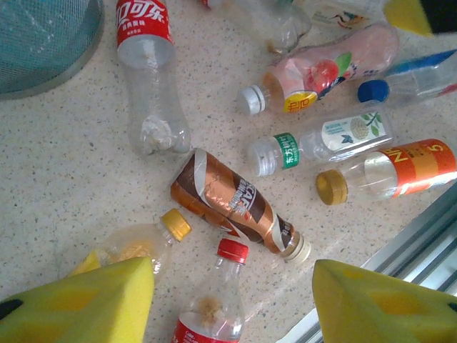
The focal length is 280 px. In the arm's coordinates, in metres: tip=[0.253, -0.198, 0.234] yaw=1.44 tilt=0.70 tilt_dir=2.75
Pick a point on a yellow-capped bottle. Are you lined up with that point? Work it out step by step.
Yellow-capped bottle: pixel (136, 244)
Going straight down, the gripper lands at: (192, 241)
Gap right in the picture: about -0.055 m
Gap up in the picture: about -0.001 m
Picture right, in the arm's axes = (cos(yaw), sin(yaw)) = (cos(1.44), sin(1.44)) = (0.130, 0.991)
Picture up, in the arm's axes = (-sin(yaw), cos(yaw)) = (-0.991, 0.130)
Move = gap right * picture right + gap up * picture up = -0.055 * (0.130, 0.991) + (-0.001) * (-0.991, 0.130) = (-0.006, -0.055) m
Target = tip + move = (0.253, -0.198) + (-0.006, -0.055) = (0.247, -0.253) m
Length of the move = sqrt((-0.006)^2 + (-0.055)^2) = 0.055 m
Lined up (within 0.02 m)? 0.055 >= 0.02, so no
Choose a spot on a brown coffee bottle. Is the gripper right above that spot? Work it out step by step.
Brown coffee bottle: pixel (232, 204)
Going straight down, the gripper lands at: (192, 241)
Gap right in the picture: about 0.034 m
Gap up in the picture: about 0.037 m
Picture right, in the arm's axes = (cos(yaw), sin(yaw)) = (cos(1.44), sin(1.44)) = (0.130, 0.991)
Picture up, in the arm's axes = (-sin(yaw), cos(yaw)) = (-0.991, 0.130)
Move = gap right * picture right + gap up * picture up = 0.034 * (0.130, 0.991) + 0.037 * (-0.991, 0.130) = (-0.032, 0.039) m
Target = tip + move = (0.253, -0.198) + (-0.032, 0.039) = (0.221, -0.159) m
Length of the move = sqrt((-0.032)^2 + 0.039^2) = 0.050 m
Lined up (within 0.02 m)? 0.050 >= 0.02, so no
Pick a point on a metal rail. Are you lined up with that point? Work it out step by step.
Metal rail: pixel (428, 229)
Going straight down, the gripper lands at: (192, 241)
Gap right in the picture: about 0.308 m
Gap up in the picture: about 0.012 m
Picture right, in the arm's axes = (cos(yaw), sin(yaw)) = (cos(1.44), sin(1.44)) = (0.130, 0.991)
Picture up, in the arm's axes = (-sin(yaw), cos(yaw)) = (-0.991, 0.130)
Move = gap right * picture right + gap up * picture up = 0.308 * (0.130, 0.991) + 0.012 * (-0.991, 0.130) = (0.028, 0.307) m
Target = tip + move = (0.253, -0.198) + (0.028, 0.307) = (0.281, 0.109) m
Length of the move = sqrt(0.028^2 + 0.307^2) = 0.308 m
Lined up (within 0.02 m)? 0.308 >= 0.02, so no
